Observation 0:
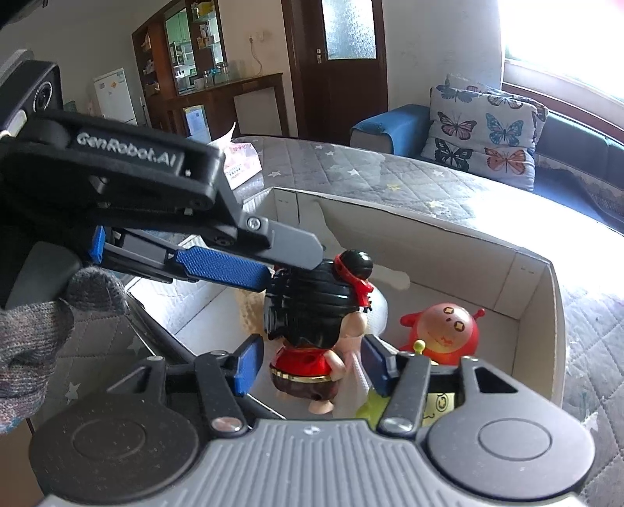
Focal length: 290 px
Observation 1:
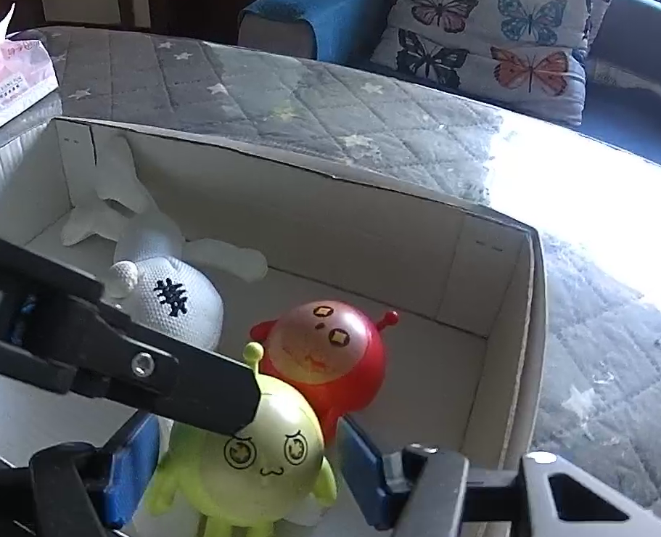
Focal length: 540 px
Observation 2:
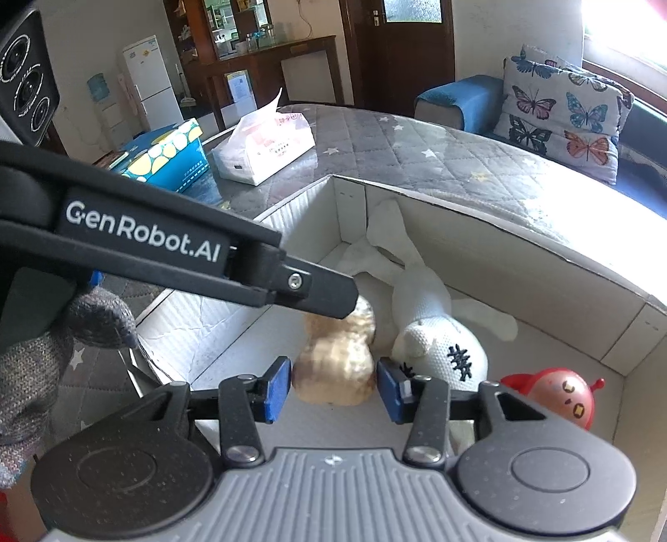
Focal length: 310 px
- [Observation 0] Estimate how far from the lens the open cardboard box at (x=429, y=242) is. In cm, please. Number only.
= 22.7
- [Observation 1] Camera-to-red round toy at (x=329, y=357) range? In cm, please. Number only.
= 19.0
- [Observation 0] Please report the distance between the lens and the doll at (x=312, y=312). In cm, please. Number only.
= 14.8
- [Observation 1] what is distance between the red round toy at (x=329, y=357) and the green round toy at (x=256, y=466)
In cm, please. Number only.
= 5.8
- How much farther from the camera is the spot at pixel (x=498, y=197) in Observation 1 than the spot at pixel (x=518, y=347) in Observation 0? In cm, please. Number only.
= 18.6
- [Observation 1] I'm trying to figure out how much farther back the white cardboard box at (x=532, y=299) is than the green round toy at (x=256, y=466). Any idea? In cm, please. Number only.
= 5.3
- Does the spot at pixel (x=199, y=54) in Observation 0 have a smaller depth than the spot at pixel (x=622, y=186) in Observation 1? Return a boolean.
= False
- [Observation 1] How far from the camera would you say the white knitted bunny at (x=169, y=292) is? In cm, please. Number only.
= 20.4
